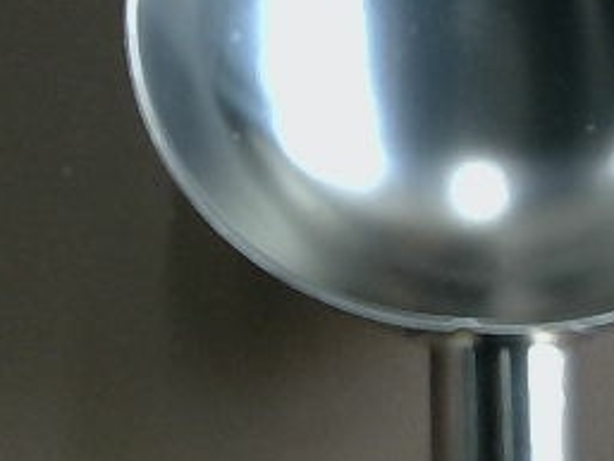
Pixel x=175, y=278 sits 7.3in from the camera.
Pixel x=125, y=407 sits 7.3in from the camera.
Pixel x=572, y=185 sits 5.5in from the camera.
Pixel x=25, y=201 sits 7.4in from the camera.
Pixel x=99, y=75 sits 7.4in from the camera.
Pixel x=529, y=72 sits 5.8in from the camera.
